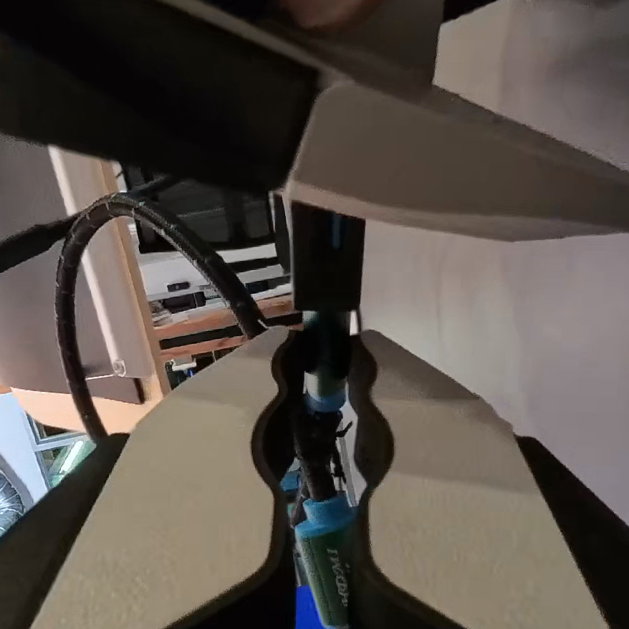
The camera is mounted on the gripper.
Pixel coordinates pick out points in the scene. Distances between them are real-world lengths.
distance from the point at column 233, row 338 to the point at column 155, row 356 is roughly 73 inches
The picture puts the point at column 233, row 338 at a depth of 90 inches.
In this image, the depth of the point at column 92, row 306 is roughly 18 inches.
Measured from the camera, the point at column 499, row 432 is 4 inches away.
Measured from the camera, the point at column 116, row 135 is 3 inches away.
